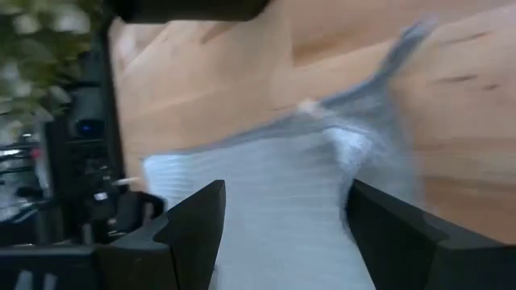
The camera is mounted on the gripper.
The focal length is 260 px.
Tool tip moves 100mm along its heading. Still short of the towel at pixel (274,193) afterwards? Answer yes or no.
no
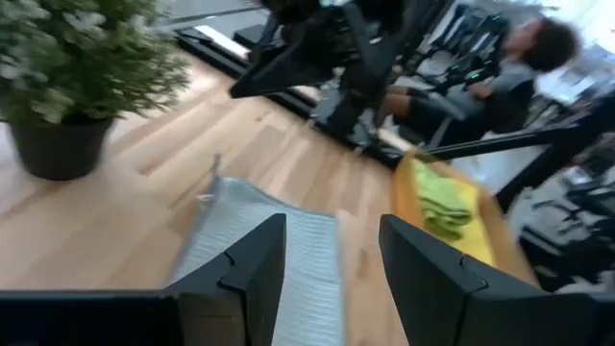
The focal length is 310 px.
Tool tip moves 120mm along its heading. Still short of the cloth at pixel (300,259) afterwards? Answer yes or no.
yes
